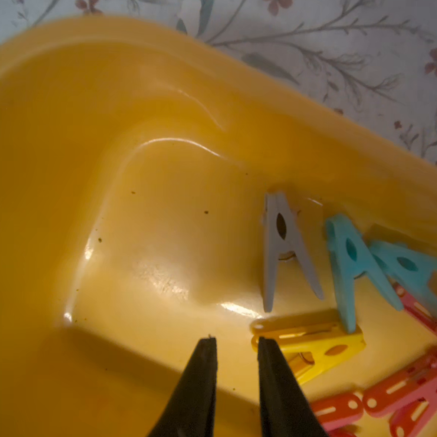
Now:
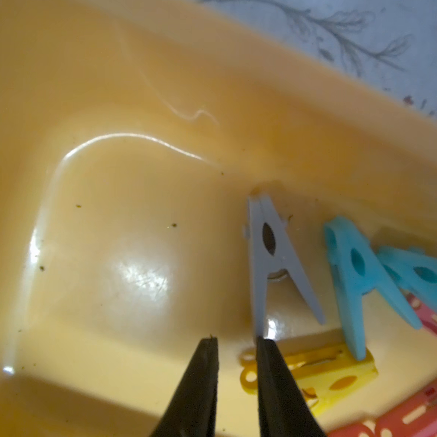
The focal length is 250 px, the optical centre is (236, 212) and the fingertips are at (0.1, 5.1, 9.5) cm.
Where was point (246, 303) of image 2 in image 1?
[260, 278]
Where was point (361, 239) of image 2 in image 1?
[355, 233]
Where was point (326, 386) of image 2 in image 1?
[322, 351]
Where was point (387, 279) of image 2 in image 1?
[376, 267]
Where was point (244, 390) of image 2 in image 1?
[253, 349]
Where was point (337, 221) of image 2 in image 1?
[337, 217]
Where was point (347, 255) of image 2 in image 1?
[343, 244]
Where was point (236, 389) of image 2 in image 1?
[247, 348]
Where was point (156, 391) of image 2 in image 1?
[180, 350]
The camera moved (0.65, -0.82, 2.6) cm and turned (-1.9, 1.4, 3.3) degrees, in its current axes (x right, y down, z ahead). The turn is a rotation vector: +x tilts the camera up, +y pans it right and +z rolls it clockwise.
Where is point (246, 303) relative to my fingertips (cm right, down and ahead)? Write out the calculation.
In image 1: (260, 278)
Lens distortion: small
Corrected for the turn = (260, 278) rotated by (1.9, -1.4, -3.3) degrees = (257, 268)
Disparity in y = 268 - 303 = -35 px
Pixels from centre = 268 - 212 = 56 px
Depth = (focal length · move down - pixels from centre · move ahead) / disparity = (250 · (-0.82) - 56 · 2.6) / (-35) = (-205 - 145.6) / (-35) = -350.6 / (-35) = 10.0 cm
Right of the camera ≈ 0.4 cm
Down from the camera ≈ 3.4 cm
Offset = (right, down, depth) - fingertips = (0.4, 3.4, 10.0) - (0.1, 5.1, 9.5) = (0.3, -1.7, 0.5) cm
Between the fingers? maybe
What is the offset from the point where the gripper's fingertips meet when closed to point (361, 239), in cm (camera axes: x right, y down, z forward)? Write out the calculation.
In image 1: (355, 233)
Lens distortion: small
Corrected for the turn = (355, 233) rotated by (1.9, -1.4, -3.3) degrees = (348, 218)
Disparity in y = 218 - 239 = -21 px
Pixels from centre = 218 - 212 = 6 px
Depth = (focal length · move down - pixels from centre · move ahead) / disparity = (250 · (-0.82) - 6 · 2.6) / (-21) = (-205 - 15.6) / (-21) = -220.6 / (-21) = 10.5 cm
Right of the camera = (x - centre x) · depth / focal length = (361 - 236) · 10.5 / 250 = 5.2 cm
Down from the camera = (y - centre y) · depth / focal length = (239 - 212) · 10.5 / 250 = 1.1 cm
Offset = (right, down, depth) - fingertips = (5.2, 1.1, 10.5) - (0.1, 5.1, 9.5) = (5.1, -4.0, 1.0) cm
Between the fingers? no
